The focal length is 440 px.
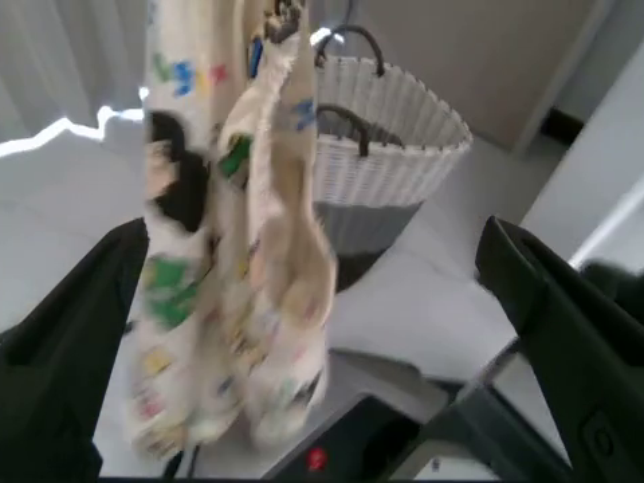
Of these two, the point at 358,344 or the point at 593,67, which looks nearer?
the point at 358,344

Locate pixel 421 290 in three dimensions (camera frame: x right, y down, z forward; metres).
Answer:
(0.244, 0.122, 1.102)

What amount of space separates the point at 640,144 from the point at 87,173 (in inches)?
51.15

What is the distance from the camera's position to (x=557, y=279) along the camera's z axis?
196 millimetres

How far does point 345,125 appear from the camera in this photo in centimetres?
102.5

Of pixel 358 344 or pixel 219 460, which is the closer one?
pixel 219 460

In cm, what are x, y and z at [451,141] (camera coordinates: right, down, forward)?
(24.0, -18.7, 84.1)

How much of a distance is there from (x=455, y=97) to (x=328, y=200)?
952 millimetres

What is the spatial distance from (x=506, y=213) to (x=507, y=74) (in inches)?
17.73

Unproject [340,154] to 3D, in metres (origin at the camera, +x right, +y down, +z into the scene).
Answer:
(0.029, -0.143, 0.728)

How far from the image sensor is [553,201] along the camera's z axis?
37.41 inches

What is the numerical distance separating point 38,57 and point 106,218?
0.508 m

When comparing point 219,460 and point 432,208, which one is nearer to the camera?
point 219,460

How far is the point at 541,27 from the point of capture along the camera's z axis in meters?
1.291

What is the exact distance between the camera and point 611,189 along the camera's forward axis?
2.808ft

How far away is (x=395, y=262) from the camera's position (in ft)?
3.759

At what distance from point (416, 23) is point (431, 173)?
3.158ft

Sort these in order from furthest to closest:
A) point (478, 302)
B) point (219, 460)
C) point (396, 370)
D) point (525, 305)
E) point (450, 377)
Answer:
point (478, 302)
point (450, 377)
point (396, 370)
point (219, 460)
point (525, 305)

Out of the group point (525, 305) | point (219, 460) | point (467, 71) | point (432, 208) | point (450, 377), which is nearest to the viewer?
point (525, 305)

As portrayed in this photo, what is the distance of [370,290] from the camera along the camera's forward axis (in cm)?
107.9

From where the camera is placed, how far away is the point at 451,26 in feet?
4.748

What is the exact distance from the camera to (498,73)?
141.6 centimetres

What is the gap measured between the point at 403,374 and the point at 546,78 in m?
1.076
